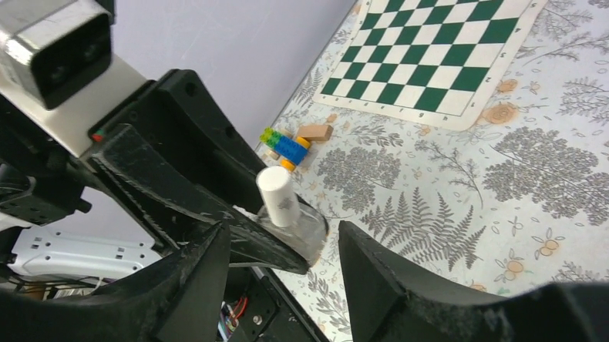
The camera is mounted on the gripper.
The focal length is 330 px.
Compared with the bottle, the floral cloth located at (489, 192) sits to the right in the photo.
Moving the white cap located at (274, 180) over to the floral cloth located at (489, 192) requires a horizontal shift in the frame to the right.
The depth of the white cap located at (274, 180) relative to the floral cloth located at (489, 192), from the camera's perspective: closer.
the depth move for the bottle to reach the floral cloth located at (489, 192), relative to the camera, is farther
